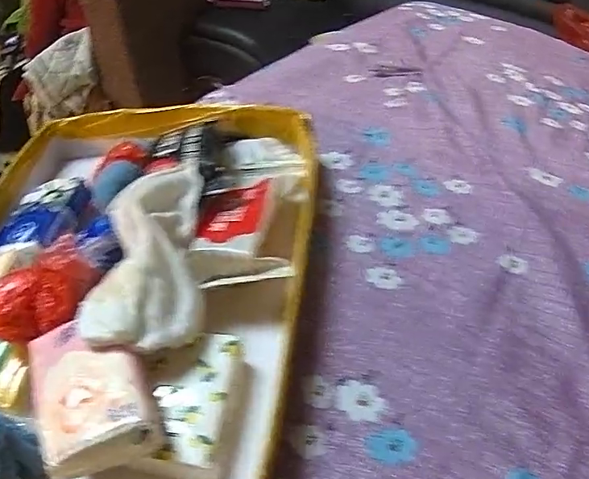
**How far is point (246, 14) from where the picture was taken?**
137.8 cm

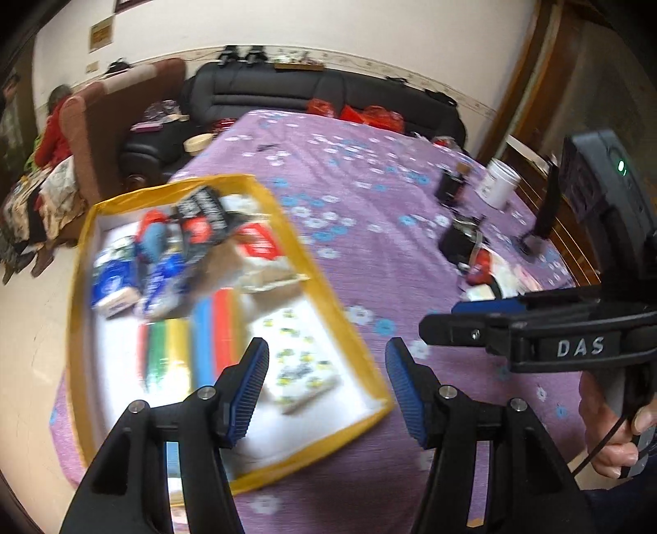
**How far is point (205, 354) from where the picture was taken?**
16.5 cm

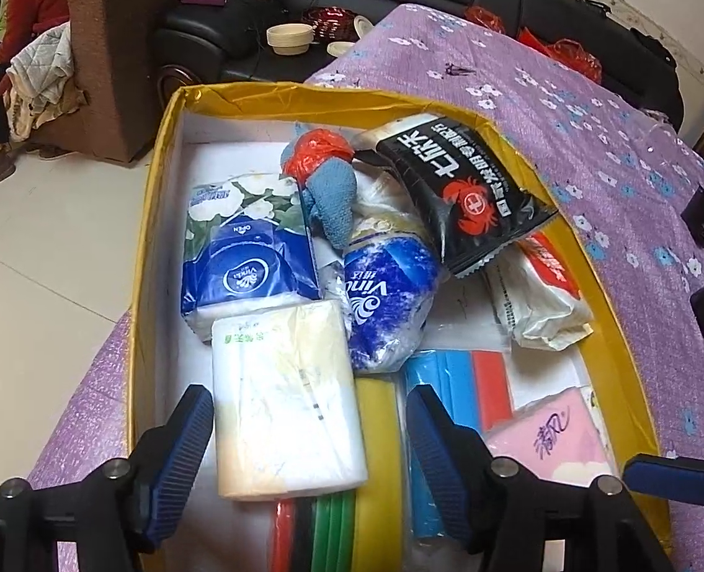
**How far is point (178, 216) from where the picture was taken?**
18.3 cm

